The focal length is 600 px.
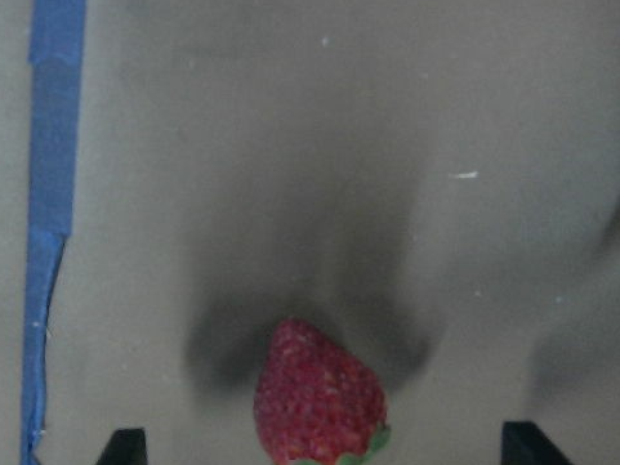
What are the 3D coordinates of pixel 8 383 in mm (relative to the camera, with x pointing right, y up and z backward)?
(-80, -40, -156)

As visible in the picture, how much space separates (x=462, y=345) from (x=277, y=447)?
5.6cm

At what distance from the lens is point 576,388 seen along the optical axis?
0.545 ft

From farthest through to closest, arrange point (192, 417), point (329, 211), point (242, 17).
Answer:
point (192, 417) → point (329, 211) → point (242, 17)

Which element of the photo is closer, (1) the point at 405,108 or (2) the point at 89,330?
(1) the point at 405,108

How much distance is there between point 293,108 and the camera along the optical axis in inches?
5.01

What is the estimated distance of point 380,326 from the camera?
15.4 centimetres

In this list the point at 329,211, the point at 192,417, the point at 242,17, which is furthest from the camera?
the point at 192,417

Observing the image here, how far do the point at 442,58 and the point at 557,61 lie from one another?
2.4 cm

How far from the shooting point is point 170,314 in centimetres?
14.9

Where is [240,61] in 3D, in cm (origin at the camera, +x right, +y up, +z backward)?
(-1.4, 3.5, -12.2)

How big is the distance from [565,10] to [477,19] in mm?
17

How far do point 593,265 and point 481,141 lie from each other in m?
0.045

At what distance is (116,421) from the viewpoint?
0.163 metres

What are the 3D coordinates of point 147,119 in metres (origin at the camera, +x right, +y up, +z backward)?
(-0.035, 0.024, -0.126)

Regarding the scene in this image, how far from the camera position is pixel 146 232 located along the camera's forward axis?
138mm

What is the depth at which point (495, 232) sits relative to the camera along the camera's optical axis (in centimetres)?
14.3

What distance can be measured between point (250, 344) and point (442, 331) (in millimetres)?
49

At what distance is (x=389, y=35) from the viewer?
0.400 feet

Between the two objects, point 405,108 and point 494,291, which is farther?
point 494,291

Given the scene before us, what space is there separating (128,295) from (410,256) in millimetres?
69

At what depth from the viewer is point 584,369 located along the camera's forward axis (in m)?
0.163

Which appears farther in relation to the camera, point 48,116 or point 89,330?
point 89,330
